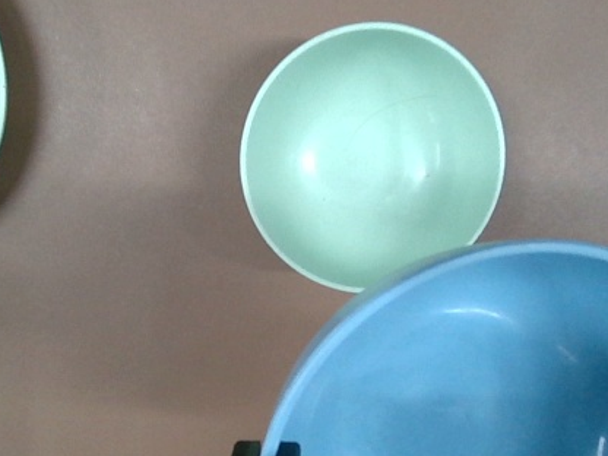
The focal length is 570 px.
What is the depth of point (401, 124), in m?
0.33
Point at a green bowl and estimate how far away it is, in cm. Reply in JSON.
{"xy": [373, 142], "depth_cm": 32.9}
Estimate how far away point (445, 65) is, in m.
0.29
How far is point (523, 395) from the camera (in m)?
0.19
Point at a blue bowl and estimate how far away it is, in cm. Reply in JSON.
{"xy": [535, 402], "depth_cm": 18.8}
